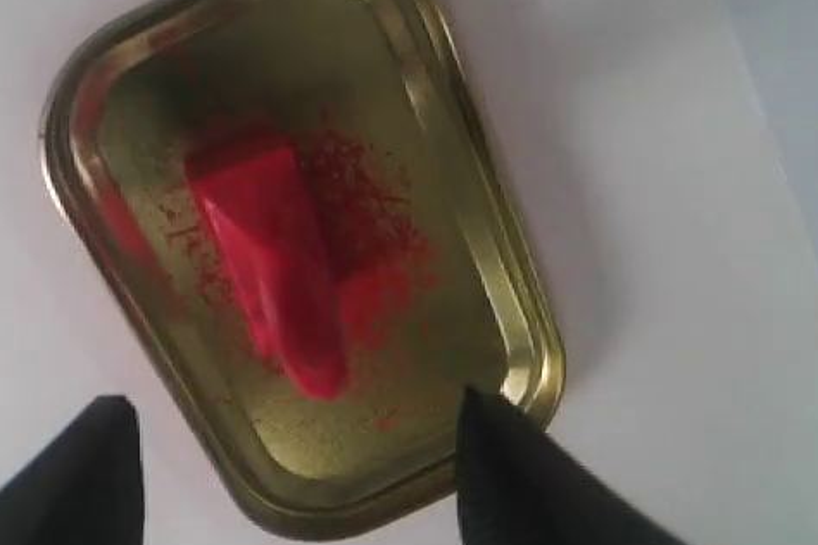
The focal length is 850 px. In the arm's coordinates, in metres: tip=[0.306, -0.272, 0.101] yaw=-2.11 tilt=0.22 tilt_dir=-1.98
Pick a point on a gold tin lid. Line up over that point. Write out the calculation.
Gold tin lid: pixel (461, 181)
Going straight down, the gripper lands at: (240, 313)
Offset right in the picture ≈ 0.053 m
Offset up in the picture ≈ 0.019 m
Picture right, in the arm's axes = (cos(yaw), sin(yaw)) = (cos(-2.11), sin(-2.11)) = (-0.513, -0.858)
Picture up, in the arm's axes = (-sin(yaw), cos(yaw)) = (0.858, -0.513)
Move = offset right × picture right + offset up × picture up = 0.053 × (-0.513, -0.858) + 0.019 × (0.858, -0.513) = (-0.011, -0.055) m
New position = tip + move = (0.306, -0.272) + (-0.011, -0.055) = (0.295, -0.327) m
Distance to move = √((-0.011)² + (-0.055)²) = 0.056 m
Lined up to begin with (within 0.02 m)? 0.056 ≥ 0.02, so no
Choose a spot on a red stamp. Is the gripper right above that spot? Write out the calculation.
Red stamp: pixel (268, 264)
Going straight down, the gripper lands at: (240, 313)
Offset right in the picture ≈ 0.003 m
Offset up in the picture ≈ 0.016 m
Picture right, in the arm's axes = (cos(yaw), sin(yaw)) = (cos(-2.11), sin(-2.11)) = (-0.513, -0.858)
Picture up, in the arm's axes = (-sin(yaw), cos(yaw)) = (0.858, -0.513)
Move = offset right × picture right + offset up × picture up = 0.003 × (-0.513, -0.858) + 0.016 × (0.858, -0.513) = (0.012, -0.011) m
New position = tip + move = (0.306, -0.272) + (0.012, -0.011) = (0.318, -0.283) m
Distance to move = √(0.012² + (-0.011)²) = 0.016 m
Lined up (within 0.02 m)? 0.016 < 0.02, so yes
